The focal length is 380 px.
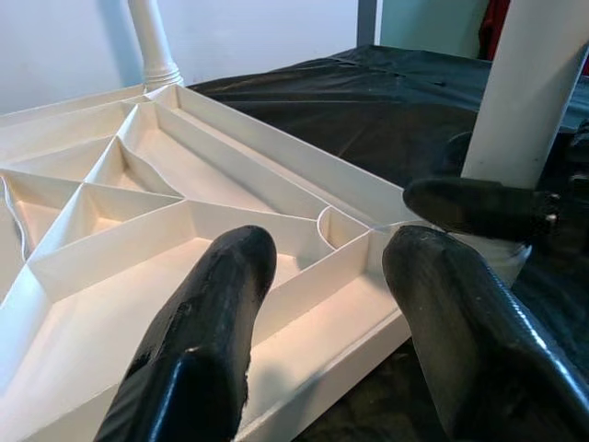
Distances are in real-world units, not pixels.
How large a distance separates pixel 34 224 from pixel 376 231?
0.26 m

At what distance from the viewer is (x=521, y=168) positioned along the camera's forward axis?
0.18m

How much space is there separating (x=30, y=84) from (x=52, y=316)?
470 millimetres

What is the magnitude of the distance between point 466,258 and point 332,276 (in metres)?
0.14

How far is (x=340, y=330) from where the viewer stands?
0.635 feet

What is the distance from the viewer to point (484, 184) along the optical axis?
183 millimetres

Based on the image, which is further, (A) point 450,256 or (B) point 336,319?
(B) point 336,319

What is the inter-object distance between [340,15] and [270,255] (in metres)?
0.91

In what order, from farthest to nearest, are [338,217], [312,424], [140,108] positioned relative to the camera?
[140,108]
[338,217]
[312,424]

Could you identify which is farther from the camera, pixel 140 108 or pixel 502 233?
pixel 140 108

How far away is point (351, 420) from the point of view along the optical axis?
160 millimetres

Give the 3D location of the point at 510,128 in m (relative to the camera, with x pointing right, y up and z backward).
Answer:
(0.099, 0.043, -0.176)

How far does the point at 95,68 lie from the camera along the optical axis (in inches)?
22.89

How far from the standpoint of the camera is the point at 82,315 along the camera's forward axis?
0.709ft

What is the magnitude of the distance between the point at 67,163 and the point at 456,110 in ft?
1.50

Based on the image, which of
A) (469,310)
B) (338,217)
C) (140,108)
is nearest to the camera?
(469,310)

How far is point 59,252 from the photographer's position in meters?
0.22

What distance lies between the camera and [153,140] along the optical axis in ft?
1.40

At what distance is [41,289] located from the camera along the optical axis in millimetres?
218

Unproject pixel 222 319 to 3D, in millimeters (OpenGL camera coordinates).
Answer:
(-13, -17, -62)

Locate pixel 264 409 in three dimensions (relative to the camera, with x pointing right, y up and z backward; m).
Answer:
(-0.015, -0.082, -0.163)

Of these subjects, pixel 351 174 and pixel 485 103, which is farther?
pixel 351 174

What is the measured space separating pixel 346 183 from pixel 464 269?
220 mm
